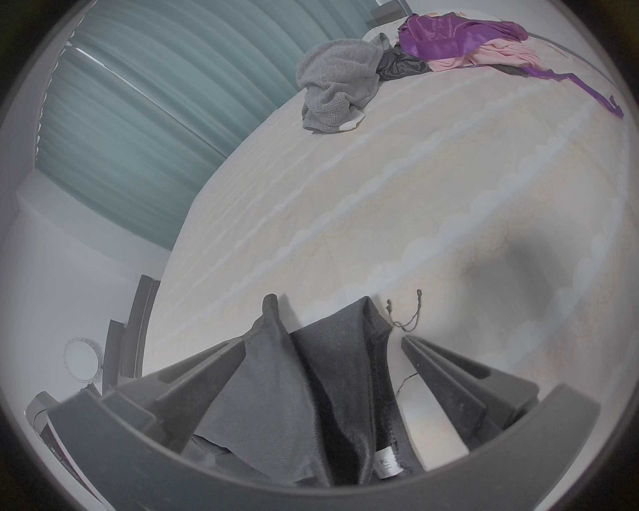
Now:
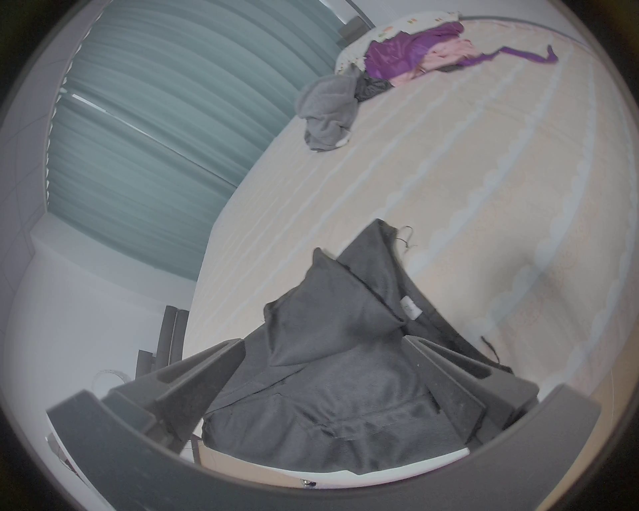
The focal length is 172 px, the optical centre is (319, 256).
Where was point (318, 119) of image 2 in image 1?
[320, 87]
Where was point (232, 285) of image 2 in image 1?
[189, 286]
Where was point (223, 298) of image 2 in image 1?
[180, 297]
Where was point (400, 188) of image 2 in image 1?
[438, 236]
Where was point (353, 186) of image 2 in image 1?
[353, 201]
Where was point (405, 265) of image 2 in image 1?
[408, 400]
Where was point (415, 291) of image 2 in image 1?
[408, 444]
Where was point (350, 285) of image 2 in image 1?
[309, 398]
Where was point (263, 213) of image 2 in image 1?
[235, 202]
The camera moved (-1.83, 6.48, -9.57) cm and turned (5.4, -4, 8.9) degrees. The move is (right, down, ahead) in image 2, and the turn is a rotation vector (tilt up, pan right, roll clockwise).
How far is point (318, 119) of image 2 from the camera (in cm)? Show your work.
Match in image 1: (320, 87)
Lens distortion: too large to triangulate
Depth ≈ 30.8 cm
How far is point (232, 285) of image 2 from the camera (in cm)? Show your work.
Match in image 1: (189, 286)
Lens distortion: too large to triangulate
Depth ≈ 44.5 cm
